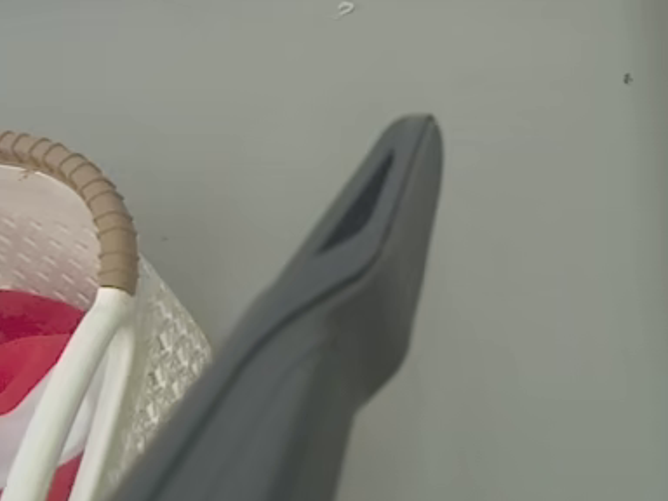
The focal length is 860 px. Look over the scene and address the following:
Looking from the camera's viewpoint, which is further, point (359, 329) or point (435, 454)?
point (435, 454)

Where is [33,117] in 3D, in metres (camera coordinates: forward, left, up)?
(0.560, 0.172, 0.081)

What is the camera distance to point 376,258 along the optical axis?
0.088 m

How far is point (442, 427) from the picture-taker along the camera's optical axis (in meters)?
0.413

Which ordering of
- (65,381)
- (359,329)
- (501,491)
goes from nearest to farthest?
(359,329), (65,381), (501,491)

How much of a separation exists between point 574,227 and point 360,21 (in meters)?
0.192

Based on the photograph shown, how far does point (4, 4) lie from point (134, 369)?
15.65 inches

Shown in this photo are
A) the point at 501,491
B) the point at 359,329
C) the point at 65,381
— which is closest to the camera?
the point at 359,329

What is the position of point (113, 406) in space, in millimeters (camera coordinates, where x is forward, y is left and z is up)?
(294, 63, -45)

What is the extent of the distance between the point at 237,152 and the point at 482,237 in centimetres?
15.2

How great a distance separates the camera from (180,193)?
0.508 meters

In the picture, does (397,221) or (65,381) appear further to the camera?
(65,381)

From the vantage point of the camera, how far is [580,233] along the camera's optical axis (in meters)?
0.432

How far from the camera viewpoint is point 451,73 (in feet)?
1.622

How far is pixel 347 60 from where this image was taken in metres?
0.519

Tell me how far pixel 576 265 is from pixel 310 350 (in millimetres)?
366

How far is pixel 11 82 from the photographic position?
0.577 metres

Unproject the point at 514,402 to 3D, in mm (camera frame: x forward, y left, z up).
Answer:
(408, -83, -71)

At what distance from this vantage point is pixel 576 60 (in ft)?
1.559

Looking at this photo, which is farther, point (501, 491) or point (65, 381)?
point (501, 491)

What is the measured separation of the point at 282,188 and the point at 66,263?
125 mm

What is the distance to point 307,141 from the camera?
501 mm
